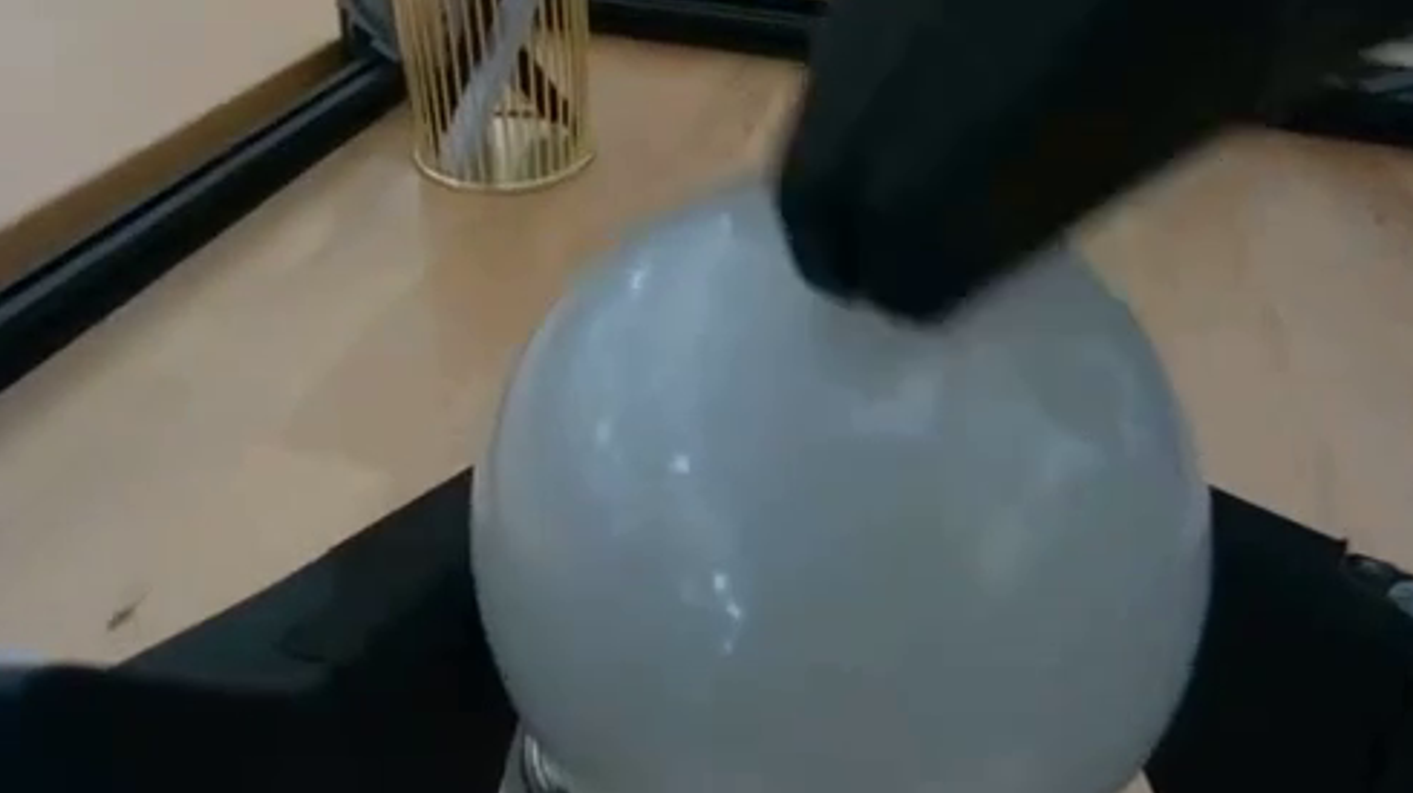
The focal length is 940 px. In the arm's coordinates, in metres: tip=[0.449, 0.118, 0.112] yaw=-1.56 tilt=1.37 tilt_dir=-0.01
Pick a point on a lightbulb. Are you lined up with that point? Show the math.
Lightbulb: at (843, 546)
Where the gripper would land if it went straight down: below the image
Offset right in the image ≈ -0.003 m
Offset up in the image ≈ -0.039 m, after correcting for the viewing angle (in raw pixels, the point is above the landing spot)
Image right, in the arm's axes = (cos(yaw), sin(yaw)) = (cos(-1.56), sin(-1.56)) = (0.011, -1.000)
Image up, in the arm's axes = (-sin(yaw), cos(yaw)) = (1.000, 0.011)
Move = offset right × image right + offset up × image up = -0.003 × (0.011, -1.000) + (-0.039) × (1.000, 0.011) = (-0.039, 0.003) m
Target = tip + move = (0.449, 0.118) + (-0.039, 0.003) = (0.410, 0.121) m
Distance to move = √((-0.039)² + 0.003²) = 0.039 m
Lined up (within 0.02 m)? 0.039 ≥ 0.02, so no
